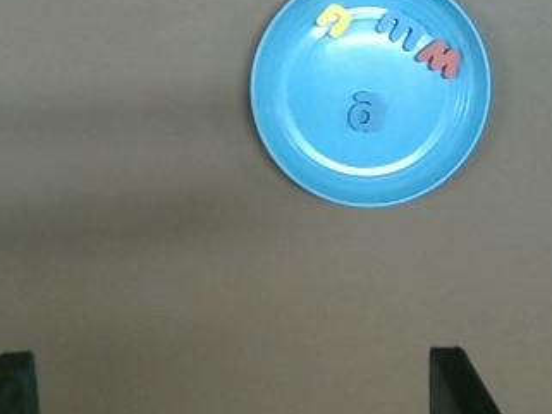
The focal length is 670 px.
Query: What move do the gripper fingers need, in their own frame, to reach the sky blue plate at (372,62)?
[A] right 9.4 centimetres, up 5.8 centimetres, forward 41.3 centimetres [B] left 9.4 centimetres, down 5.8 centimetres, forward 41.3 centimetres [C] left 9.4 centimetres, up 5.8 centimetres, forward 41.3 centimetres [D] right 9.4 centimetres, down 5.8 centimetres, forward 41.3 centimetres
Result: A
